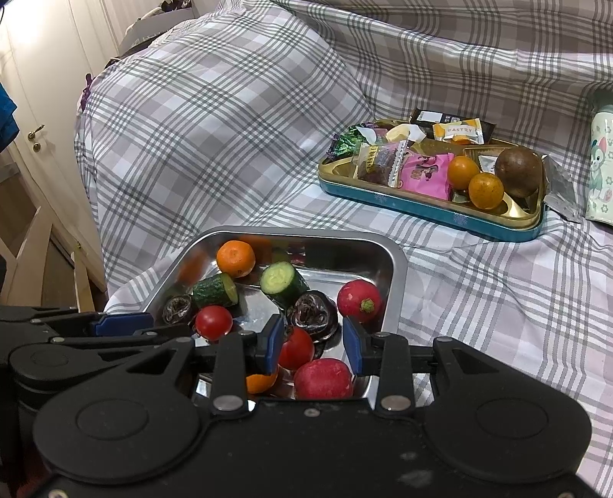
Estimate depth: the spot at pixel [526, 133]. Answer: 32.4 cm
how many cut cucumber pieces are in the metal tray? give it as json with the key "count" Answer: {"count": 2}
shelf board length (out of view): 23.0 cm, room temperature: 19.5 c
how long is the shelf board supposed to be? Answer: the shelf board is 23.0 cm long.
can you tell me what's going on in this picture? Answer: a black robot gripper is held over a metal tray of fruit and vegetables on a plaid cloth, with another tray of snacks and fruit behind it.
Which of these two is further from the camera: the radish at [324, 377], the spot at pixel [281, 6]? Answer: the spot at pixel [281, 6]
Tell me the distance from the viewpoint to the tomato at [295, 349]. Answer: 19.6 cm
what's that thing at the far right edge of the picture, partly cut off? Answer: it's a pale container with a colorful cartoon pattern on it.
